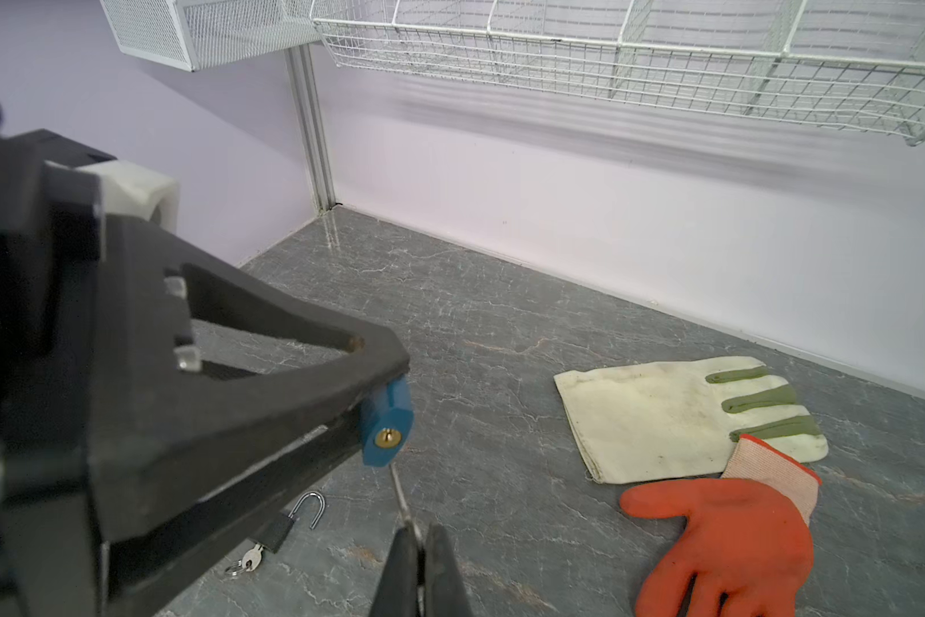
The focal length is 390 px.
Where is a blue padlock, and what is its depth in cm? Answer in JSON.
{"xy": [385, 406], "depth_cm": 11.1}
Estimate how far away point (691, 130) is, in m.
0.455
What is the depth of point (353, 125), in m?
0.709
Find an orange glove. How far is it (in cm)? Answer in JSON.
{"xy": [744, 545], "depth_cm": 31.2}
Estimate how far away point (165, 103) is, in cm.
53.5
